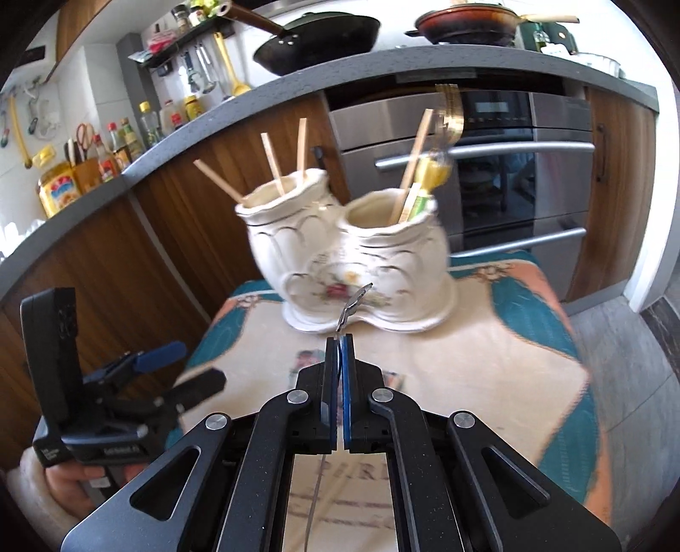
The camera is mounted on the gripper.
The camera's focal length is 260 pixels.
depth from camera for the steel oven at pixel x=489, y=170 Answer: 40.9 centimeters
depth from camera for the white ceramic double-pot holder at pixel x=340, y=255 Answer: 20.8 centimeters
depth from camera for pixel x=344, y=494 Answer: 14.1 centimeters
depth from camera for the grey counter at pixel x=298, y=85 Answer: 31.7 centimeters
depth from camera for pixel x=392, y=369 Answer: 21.9 centimeters
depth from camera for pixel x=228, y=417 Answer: 6.6 centimeters
